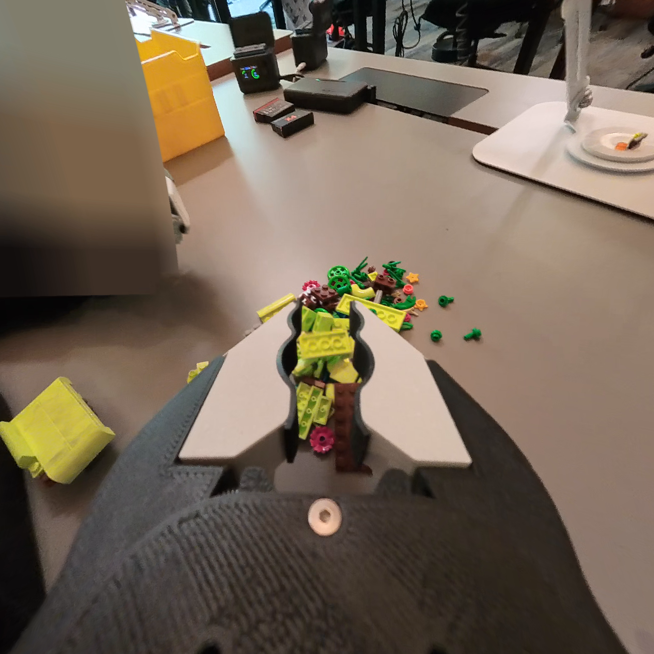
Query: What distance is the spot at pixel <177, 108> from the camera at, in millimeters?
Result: ~370 mm
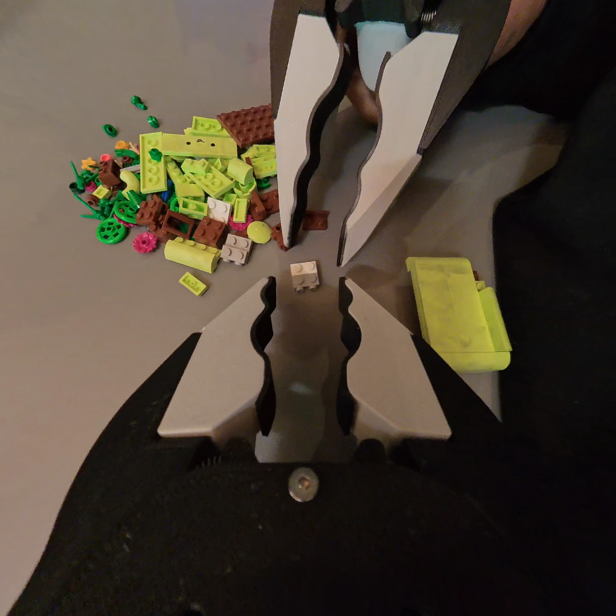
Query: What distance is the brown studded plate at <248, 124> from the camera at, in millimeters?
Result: ~184 mm
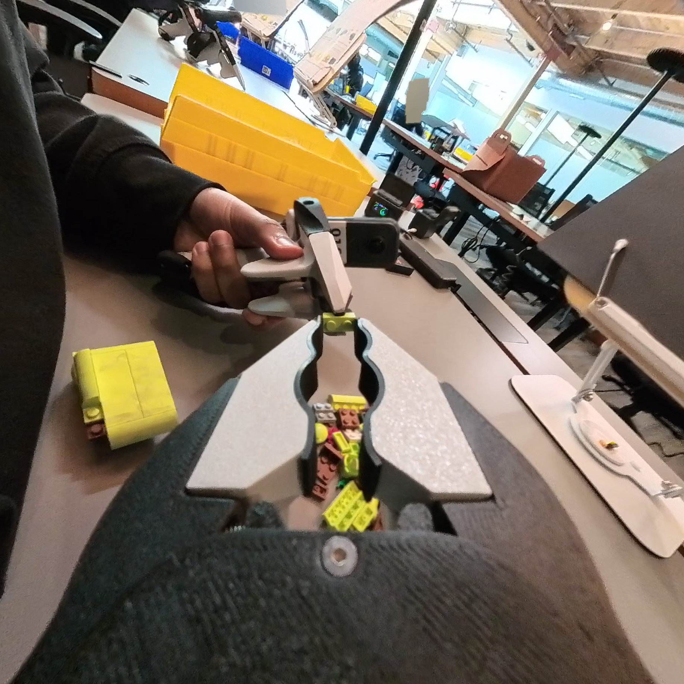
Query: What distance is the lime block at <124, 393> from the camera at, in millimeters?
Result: ~165 mm
